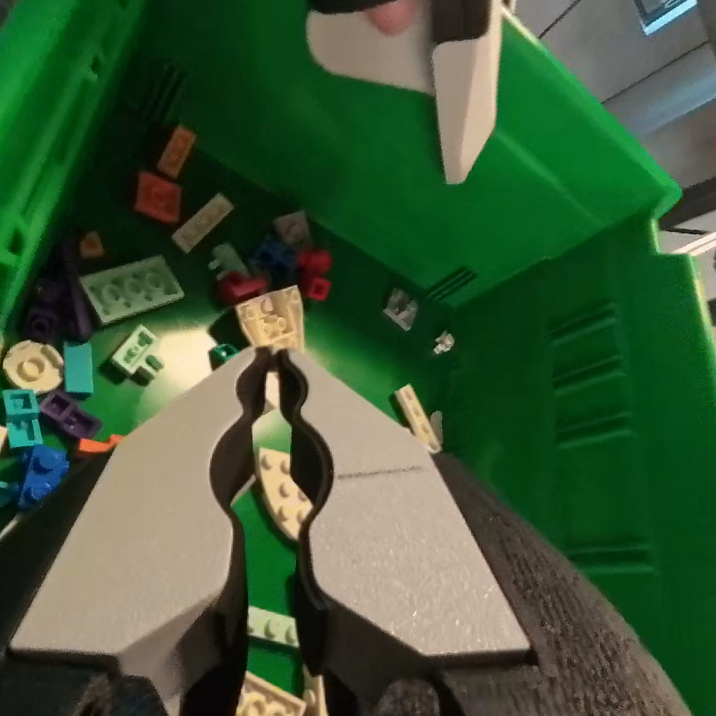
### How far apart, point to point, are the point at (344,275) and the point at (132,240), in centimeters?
~10.0 centimeters

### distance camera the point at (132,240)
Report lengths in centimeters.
~18.1 centimeters

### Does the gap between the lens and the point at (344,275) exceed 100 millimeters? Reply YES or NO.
YES

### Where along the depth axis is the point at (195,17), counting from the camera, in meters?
~0.181 meters

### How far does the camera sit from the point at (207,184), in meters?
~0.214 meters

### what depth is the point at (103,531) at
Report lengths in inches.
~2.9 inches

